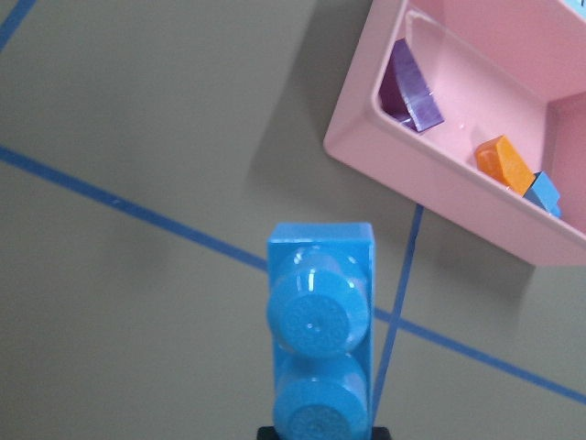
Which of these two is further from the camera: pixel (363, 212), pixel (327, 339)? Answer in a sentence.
Between pixel (363, 212) and pixel (327, 339), the greater distance from the camera belongs to pixel (363, 212).

